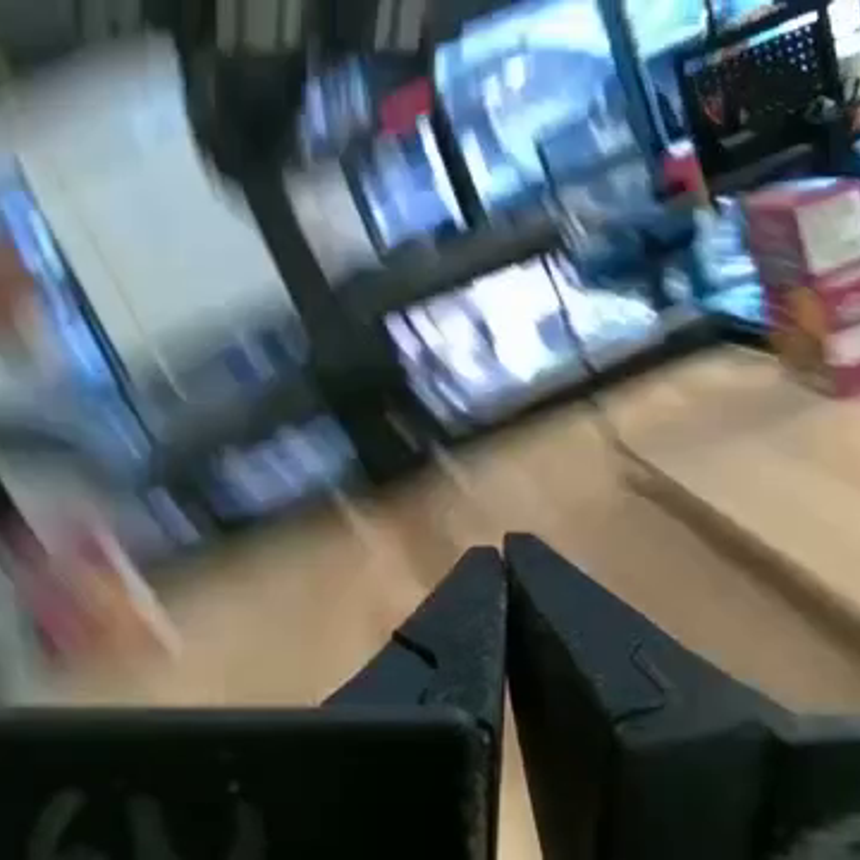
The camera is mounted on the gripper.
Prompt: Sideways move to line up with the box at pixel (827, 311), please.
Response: 22.0 cm right

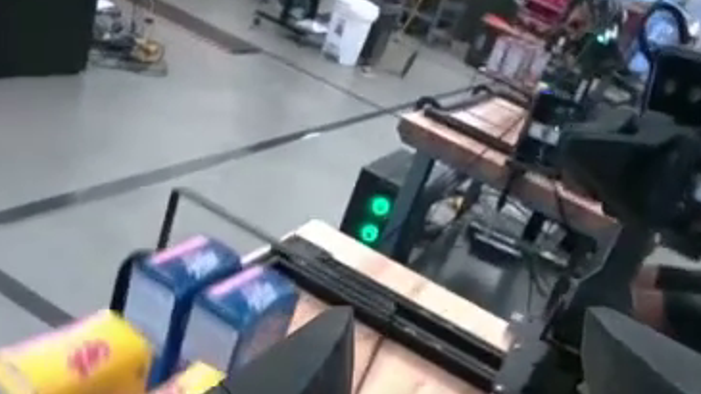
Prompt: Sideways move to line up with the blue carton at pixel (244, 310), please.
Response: 12.6 cm left

